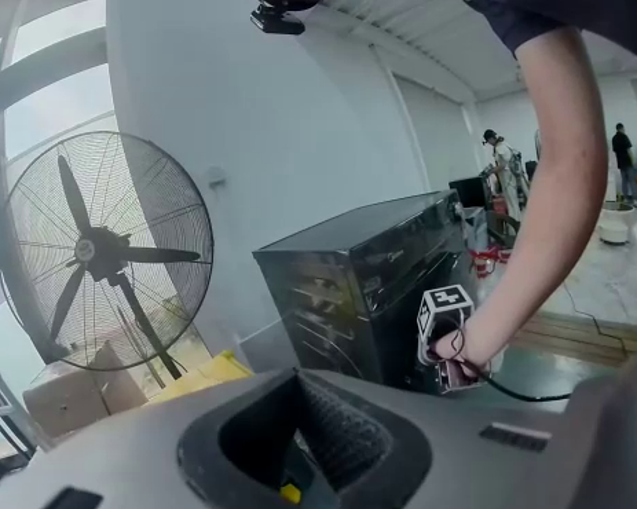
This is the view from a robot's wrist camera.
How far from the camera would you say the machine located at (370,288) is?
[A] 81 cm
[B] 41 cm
B
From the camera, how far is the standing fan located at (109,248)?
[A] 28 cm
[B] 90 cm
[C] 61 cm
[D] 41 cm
D
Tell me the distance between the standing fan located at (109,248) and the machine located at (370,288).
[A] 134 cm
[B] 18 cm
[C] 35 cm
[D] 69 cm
D
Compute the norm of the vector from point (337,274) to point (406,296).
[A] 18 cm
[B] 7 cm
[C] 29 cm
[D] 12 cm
A
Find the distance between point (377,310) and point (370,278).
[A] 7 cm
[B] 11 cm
A
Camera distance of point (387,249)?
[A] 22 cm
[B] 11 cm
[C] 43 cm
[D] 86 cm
C
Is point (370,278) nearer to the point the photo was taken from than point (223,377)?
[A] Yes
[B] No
A
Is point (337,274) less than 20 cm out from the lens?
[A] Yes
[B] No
B
